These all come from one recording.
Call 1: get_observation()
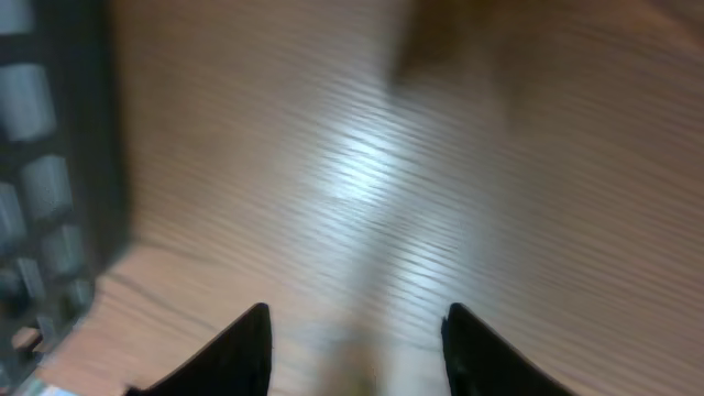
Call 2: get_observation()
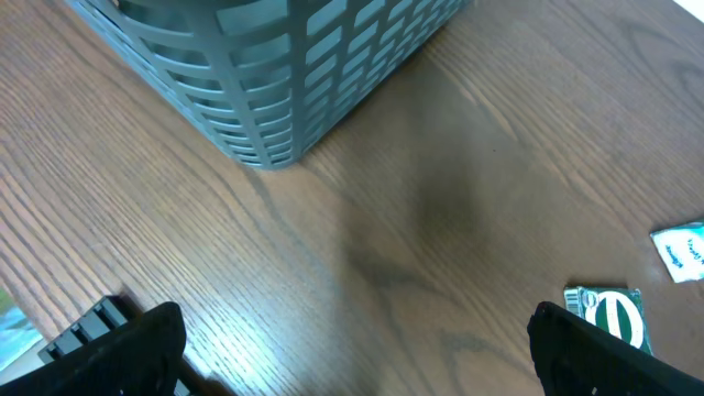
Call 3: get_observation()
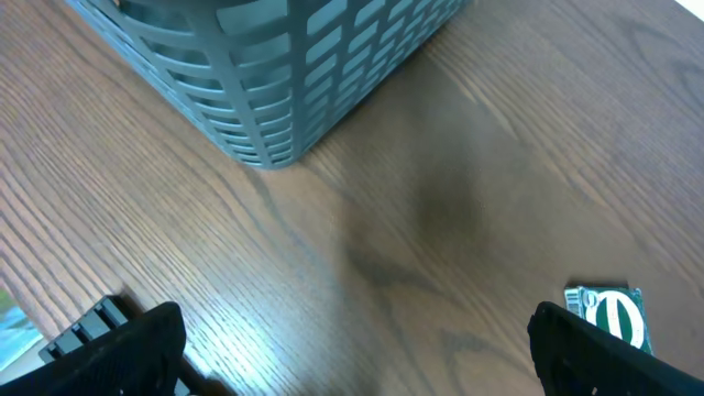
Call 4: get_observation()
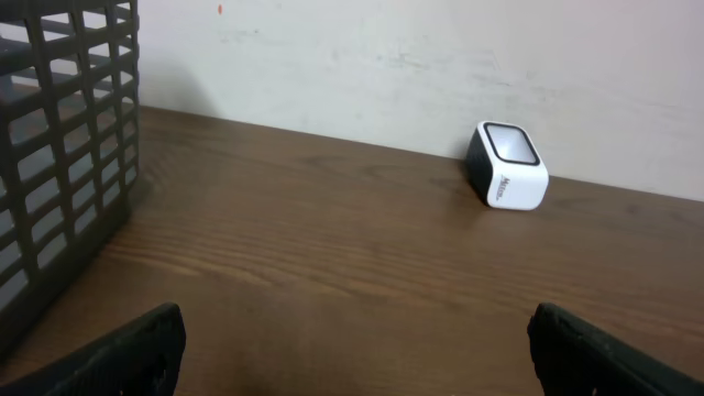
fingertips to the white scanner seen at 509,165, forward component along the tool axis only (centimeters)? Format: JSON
{"answer_cm": 37.8}
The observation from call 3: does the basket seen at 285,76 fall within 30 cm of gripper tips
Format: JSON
{"answer": true}
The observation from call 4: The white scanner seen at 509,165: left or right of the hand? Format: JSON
{"answer": "right"}
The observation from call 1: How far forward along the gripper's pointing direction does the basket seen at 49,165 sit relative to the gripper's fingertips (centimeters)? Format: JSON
{"answer_cm": 5.9}
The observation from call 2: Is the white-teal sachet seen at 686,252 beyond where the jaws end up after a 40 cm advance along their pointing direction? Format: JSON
{"answer": false}
